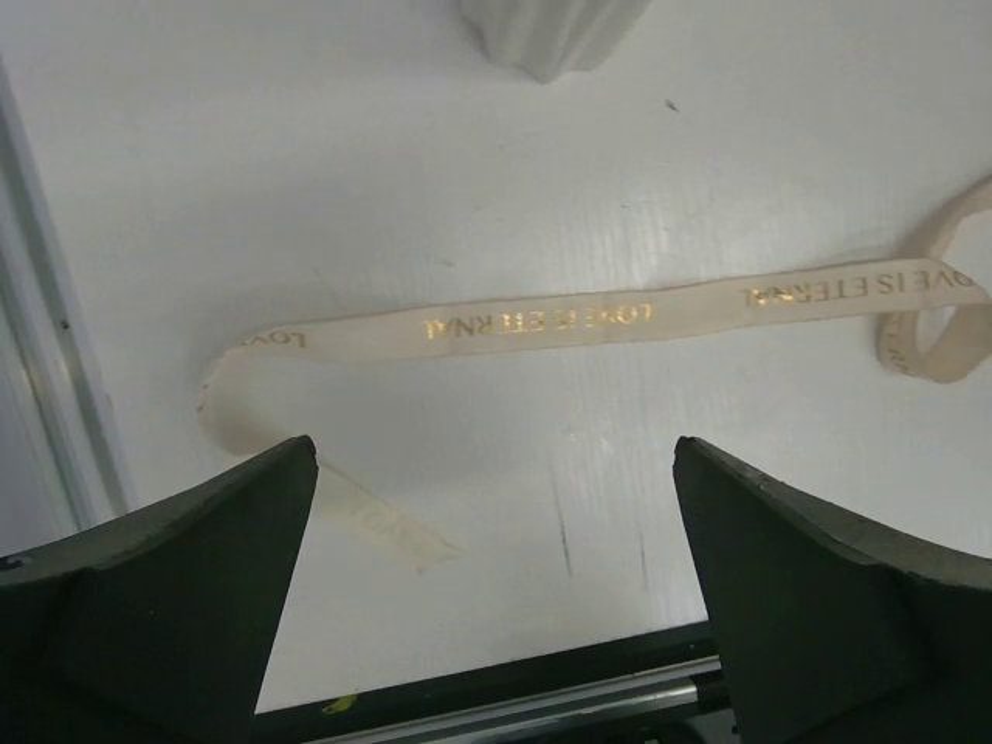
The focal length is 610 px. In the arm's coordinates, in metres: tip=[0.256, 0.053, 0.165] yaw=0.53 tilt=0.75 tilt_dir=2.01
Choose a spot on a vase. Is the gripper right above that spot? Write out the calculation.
Vase: pixel (551, 31)
Where the gripper would land: (471, 372)
Offset right in the image: about 0.029 m
Offset up in the image: about 0.134 m
Image right, in the arm's axes = (cos(yaw), sin(yaw)) = (cos(0.53), sin(0.53)) = (0.863, 0.506)
Image up, in the arm's axes = (-sin(yaw), cos(yaw)) = (-0.506, 0.863)
Move = offset right * image right + offset up * image up = 0.029 * (0.863, 0.506) + 0.134 * (-0.506, 0.863) = (-0.043, 0.130) m
New position = tip + move = (0.256, 0.053) + (-0.043, 0.130) = (0.213, 0.183) m
Length of the move = sqrt((-0.043)^2 + 0.130^2) = 0.137 m
Lined up (within 0.02 m)? 0.137 >= 0.02, so no
